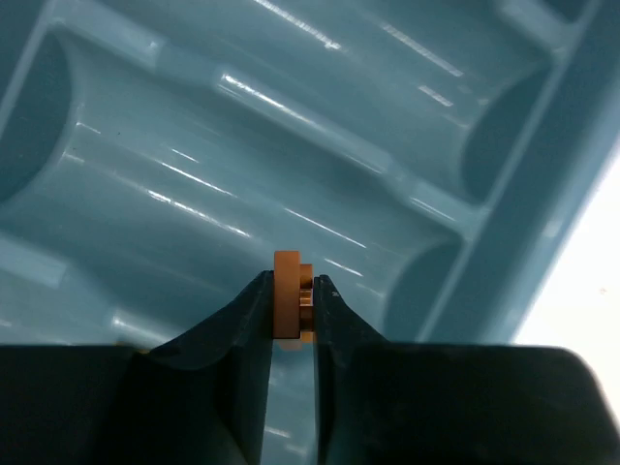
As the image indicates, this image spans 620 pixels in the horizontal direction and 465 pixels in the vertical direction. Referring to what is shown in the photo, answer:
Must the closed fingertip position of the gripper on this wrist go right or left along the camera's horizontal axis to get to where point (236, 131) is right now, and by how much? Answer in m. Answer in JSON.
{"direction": "left", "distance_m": 0.034}

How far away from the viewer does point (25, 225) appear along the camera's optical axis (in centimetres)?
19.5

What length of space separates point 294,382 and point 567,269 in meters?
0.24

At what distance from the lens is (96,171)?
0.22 meters

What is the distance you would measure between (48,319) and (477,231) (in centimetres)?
26.3

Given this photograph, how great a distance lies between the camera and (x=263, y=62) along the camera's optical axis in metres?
0.23

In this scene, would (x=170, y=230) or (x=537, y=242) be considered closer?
(x=537, y=242)

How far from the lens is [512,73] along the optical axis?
240mm

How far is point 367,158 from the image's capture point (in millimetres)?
181

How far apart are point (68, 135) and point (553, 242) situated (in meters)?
0.27

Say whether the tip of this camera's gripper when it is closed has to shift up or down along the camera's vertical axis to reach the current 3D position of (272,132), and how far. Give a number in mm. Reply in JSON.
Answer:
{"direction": "up", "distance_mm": 70}

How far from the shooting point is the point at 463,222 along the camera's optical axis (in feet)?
0.72

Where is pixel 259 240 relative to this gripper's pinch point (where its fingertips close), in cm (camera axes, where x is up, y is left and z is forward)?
(1.5, 2.5, 9.6)

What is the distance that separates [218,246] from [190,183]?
0.140ft

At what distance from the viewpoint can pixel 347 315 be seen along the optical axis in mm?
100

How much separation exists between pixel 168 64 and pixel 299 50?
94 mm

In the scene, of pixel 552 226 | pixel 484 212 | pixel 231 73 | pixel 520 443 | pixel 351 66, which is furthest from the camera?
pixel 351 66

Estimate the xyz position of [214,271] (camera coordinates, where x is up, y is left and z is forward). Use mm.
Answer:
(-21, 59, 242)

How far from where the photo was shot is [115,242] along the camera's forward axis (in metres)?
0.23

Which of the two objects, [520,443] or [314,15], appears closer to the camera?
[520,443]

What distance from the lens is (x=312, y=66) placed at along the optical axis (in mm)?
234

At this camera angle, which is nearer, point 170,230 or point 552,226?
point 552,226

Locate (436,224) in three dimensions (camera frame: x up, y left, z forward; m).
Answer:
(0.008, -0.077, 0.224)

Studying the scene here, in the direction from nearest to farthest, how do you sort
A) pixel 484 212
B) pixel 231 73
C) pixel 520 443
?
pixel 520 443 → pixel 231 73 → pixel 484 212

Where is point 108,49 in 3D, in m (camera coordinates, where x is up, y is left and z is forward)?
(0.087, 0.092, 0.174)

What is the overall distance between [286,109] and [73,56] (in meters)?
0.12

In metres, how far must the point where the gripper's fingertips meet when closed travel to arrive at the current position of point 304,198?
0.10
